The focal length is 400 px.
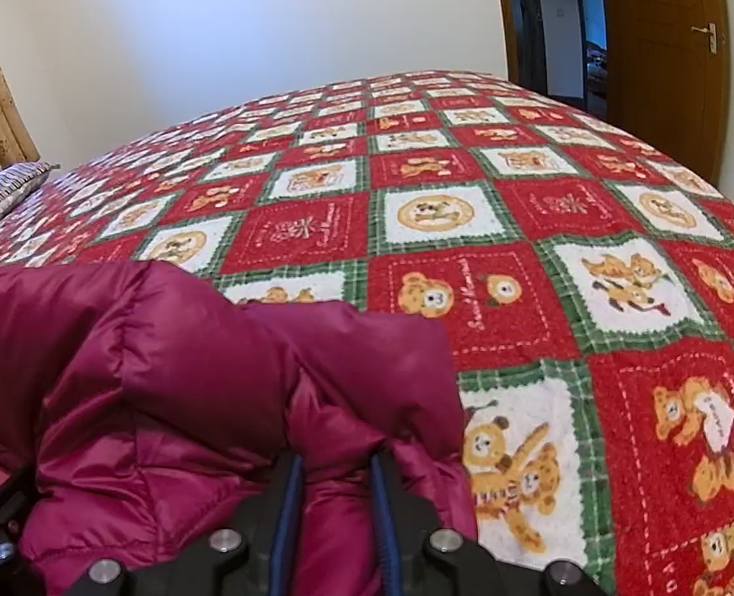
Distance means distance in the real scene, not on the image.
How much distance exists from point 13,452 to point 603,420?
218 millimetres

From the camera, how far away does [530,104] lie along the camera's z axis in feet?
1.737

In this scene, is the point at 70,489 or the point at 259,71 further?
the point at 259,71

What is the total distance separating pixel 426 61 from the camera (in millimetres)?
1716

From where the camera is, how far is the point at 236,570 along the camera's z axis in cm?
5.9

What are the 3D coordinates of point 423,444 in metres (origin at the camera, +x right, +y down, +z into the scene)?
(0.018, 0.043, 0.113)

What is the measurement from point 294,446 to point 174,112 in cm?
207.8

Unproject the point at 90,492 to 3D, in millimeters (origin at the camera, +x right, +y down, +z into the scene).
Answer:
(-82, 54, 86)

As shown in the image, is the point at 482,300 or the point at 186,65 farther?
the point at 186,65

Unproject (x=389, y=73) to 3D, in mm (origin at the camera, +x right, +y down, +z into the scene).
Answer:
(130, -1107, 1730)

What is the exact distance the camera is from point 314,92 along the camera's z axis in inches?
36.63

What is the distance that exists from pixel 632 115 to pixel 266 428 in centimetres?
248.2

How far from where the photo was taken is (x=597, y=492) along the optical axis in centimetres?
9.8

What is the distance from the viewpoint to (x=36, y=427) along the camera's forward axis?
96mm

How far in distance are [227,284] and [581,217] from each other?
0.747 feet

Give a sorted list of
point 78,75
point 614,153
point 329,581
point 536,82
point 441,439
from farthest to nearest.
point 536,82 > point 78,75 > point 614,153 > point 441,439 > point 329,581

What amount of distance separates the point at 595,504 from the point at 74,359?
0.163 meters

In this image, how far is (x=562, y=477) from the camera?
10.5 cm

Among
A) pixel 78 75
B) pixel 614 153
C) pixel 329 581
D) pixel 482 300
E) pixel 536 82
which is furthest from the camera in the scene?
pixel 536 82

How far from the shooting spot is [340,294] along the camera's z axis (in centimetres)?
20.2

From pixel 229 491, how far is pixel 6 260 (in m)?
0.628

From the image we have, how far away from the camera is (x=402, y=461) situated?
107 mm

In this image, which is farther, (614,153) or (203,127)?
(203,127)
